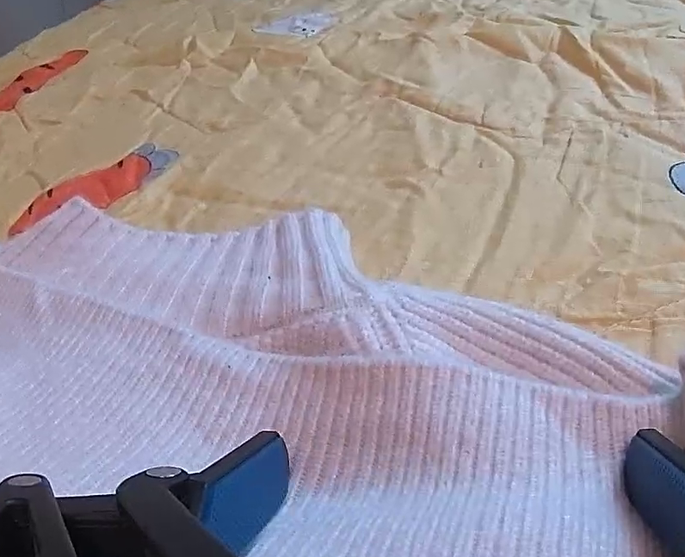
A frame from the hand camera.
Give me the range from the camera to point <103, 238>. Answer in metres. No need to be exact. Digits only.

0.25

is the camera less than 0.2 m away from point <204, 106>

Nope.

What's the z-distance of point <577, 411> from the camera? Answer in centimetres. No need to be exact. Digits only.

13

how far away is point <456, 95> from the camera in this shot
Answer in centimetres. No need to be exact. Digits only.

33

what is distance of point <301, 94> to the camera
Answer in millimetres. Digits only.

366

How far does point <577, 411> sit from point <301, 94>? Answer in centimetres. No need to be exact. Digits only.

28

